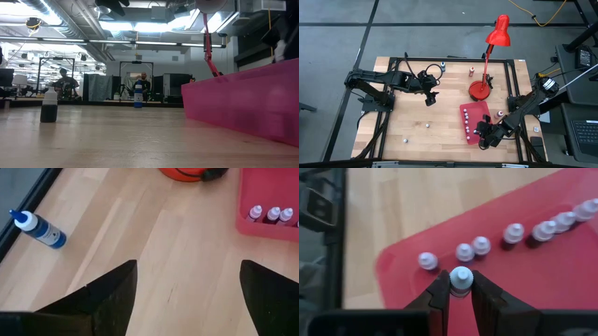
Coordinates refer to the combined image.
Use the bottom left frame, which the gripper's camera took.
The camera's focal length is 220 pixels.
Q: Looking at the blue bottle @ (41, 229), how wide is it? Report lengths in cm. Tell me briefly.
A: Looks like 3.4 cm.
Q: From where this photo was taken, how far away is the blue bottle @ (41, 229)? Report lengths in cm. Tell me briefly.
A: 34.5 cm.
